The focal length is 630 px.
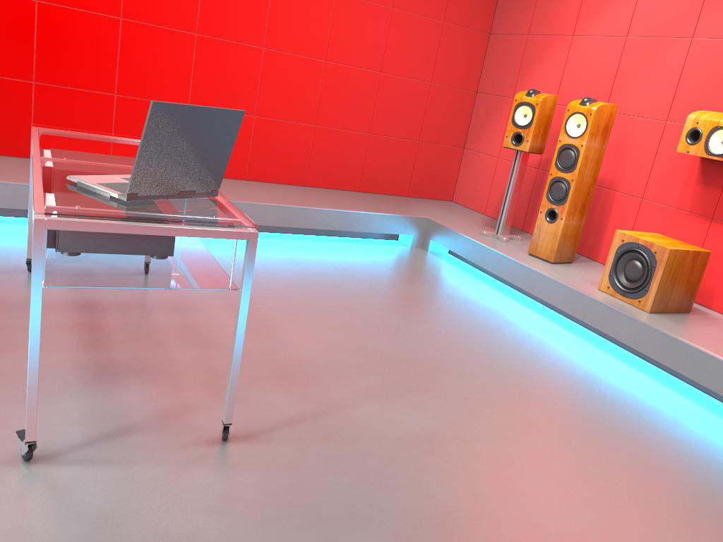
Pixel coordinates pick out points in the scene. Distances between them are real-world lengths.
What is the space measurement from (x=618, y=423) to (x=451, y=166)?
3.57m

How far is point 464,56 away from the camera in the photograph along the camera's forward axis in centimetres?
543

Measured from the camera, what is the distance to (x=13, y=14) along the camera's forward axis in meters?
3.90

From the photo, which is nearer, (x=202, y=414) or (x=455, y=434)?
(x=202, y=414)

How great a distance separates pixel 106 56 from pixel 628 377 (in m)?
3.78

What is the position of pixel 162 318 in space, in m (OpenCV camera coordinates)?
(-0.86, 0.21, 2.71)

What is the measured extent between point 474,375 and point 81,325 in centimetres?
165

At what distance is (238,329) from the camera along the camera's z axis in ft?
5.88

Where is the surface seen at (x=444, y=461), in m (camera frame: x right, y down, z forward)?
(0.27, 0.62, 2.04)

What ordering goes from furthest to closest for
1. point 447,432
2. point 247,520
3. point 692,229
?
point 692,229
point 447,432
point 247,520

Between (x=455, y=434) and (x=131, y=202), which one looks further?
(x=455, y=434)

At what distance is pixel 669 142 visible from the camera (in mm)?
3913

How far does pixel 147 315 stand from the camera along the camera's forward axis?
8.93 ft

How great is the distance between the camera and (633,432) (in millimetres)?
2498

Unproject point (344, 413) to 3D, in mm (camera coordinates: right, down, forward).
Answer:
(-61, 506, 2215)

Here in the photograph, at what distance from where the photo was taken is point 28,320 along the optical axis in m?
2.47

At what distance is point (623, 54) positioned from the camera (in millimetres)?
4232

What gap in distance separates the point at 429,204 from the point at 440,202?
0.78 ft

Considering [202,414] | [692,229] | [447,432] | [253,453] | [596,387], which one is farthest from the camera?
[692,229]

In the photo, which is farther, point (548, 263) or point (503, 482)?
point (548, 263)

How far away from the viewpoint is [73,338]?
2.39 m

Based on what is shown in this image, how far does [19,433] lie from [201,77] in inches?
134

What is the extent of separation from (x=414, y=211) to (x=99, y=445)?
3.54m
